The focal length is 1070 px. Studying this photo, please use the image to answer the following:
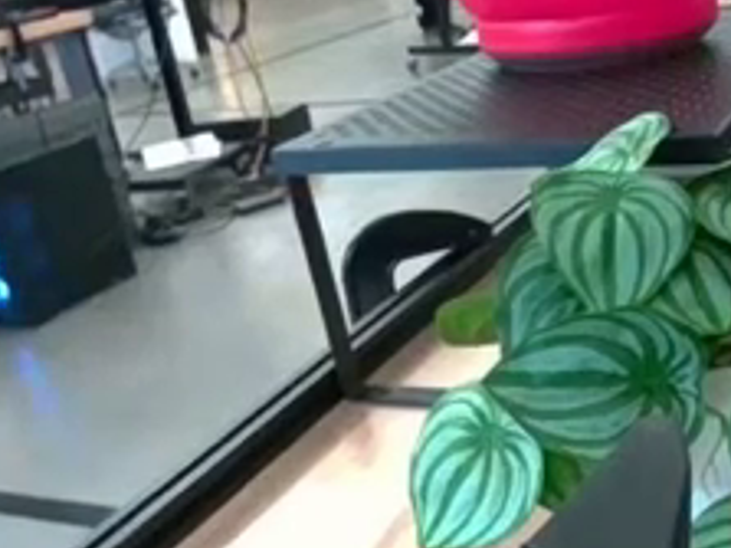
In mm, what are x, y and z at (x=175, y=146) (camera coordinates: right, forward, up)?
(-810, 5089, 568)

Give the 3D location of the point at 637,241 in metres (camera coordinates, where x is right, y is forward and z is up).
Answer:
(0.092, 0.354, 0.011)

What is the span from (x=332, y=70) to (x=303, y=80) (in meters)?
0.134

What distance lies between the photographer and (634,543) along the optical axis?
7.5 cm

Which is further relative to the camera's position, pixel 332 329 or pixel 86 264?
pixel 86 264

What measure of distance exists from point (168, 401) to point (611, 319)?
2.724 meters

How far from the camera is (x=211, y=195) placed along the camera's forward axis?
16.023ft

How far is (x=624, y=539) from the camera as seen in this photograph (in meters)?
0.076

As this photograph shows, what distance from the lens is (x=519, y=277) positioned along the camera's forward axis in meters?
0.386

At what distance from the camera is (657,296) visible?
34.9 cm

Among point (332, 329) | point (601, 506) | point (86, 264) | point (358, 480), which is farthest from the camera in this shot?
point (86, 264)

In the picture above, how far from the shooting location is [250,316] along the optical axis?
3.479 m

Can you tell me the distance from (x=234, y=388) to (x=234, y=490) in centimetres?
248.1

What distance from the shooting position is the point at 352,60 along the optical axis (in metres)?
4.823

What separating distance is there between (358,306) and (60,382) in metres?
2.792

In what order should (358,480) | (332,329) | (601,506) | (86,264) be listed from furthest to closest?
(86,264) → (332,329) → (358,480) → (601,506)

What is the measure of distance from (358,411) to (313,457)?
0.158ft

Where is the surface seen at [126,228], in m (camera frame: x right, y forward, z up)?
(-0.817, 4.081, 0.160)

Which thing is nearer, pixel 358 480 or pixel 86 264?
pixel 358 480

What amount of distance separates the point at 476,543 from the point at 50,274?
3691mm

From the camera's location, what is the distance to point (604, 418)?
34.2cm

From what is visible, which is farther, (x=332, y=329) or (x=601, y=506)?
(x=332, y=329)

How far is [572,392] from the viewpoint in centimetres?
34.9
